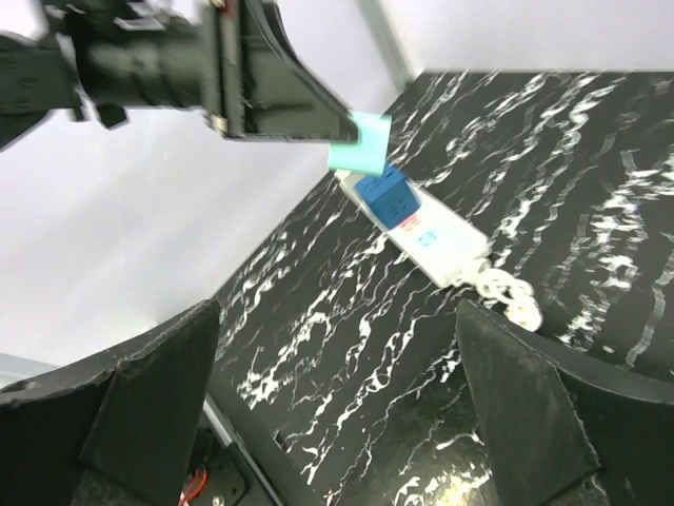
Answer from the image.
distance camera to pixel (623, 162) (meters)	0.501
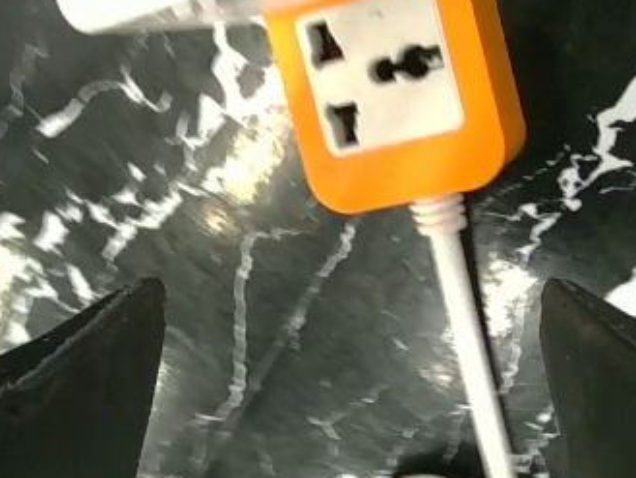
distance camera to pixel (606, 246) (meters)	0.192
